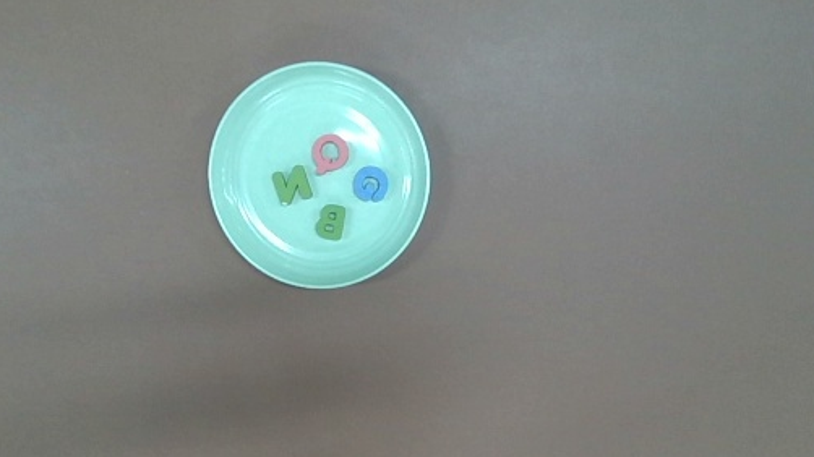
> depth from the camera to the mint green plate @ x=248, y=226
Looks like 58.5 centimeters.
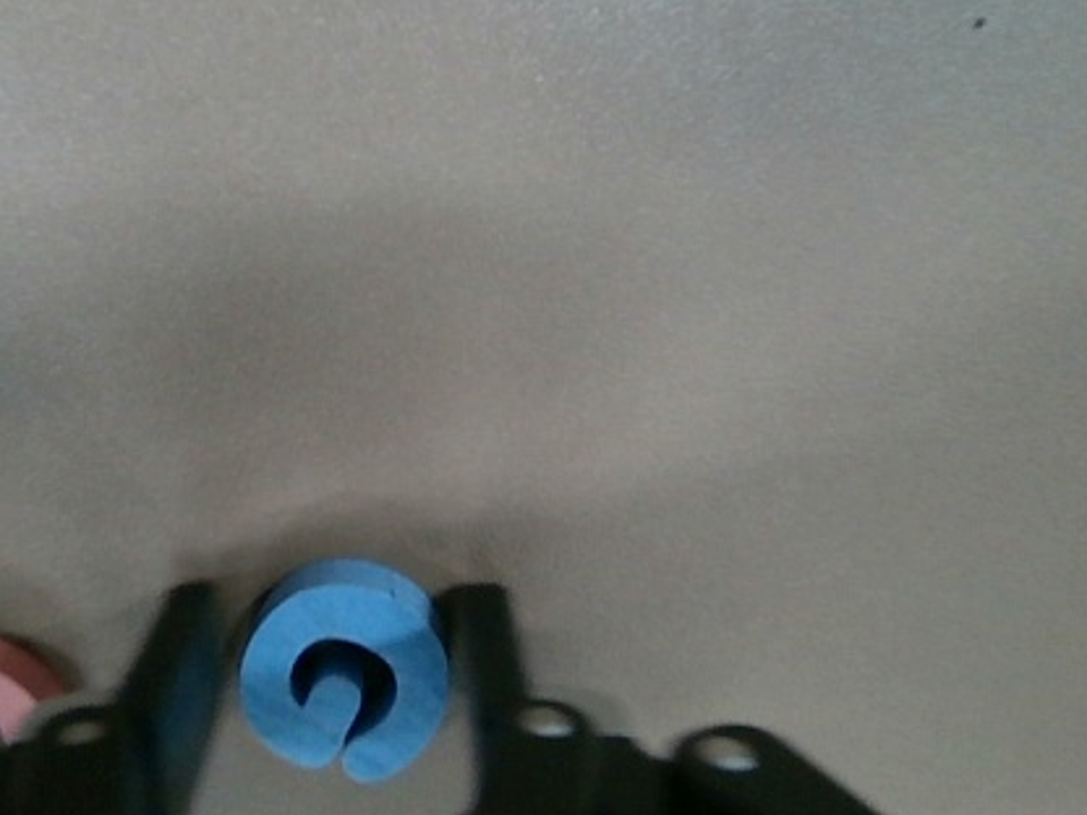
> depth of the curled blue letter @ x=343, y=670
Looks like 14.9 centimeters.
